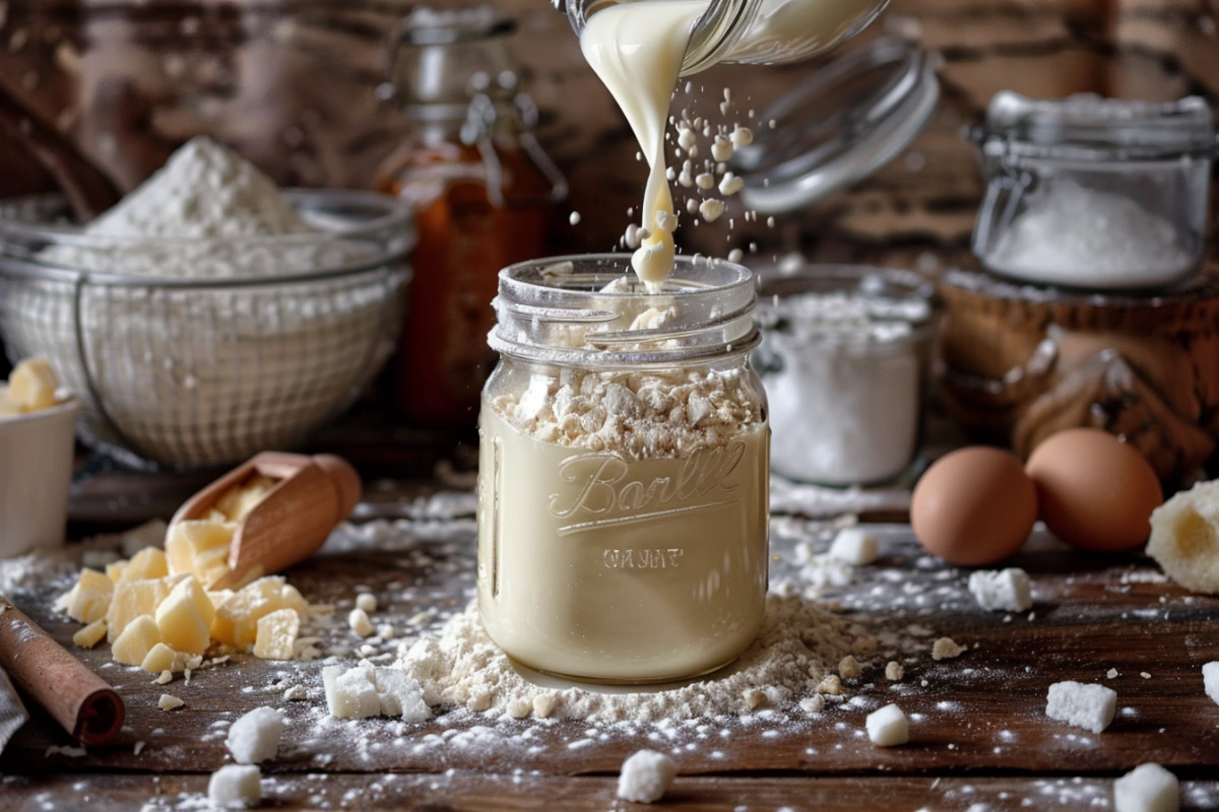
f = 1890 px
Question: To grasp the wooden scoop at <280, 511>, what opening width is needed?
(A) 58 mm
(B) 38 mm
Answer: B

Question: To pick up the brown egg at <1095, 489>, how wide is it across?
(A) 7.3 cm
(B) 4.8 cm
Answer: B

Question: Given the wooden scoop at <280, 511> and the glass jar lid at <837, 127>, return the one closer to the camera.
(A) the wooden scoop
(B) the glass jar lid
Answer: A

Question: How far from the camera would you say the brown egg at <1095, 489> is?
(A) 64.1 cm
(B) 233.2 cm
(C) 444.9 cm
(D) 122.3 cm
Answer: A

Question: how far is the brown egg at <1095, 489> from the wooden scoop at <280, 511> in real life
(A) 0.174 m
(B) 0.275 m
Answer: B

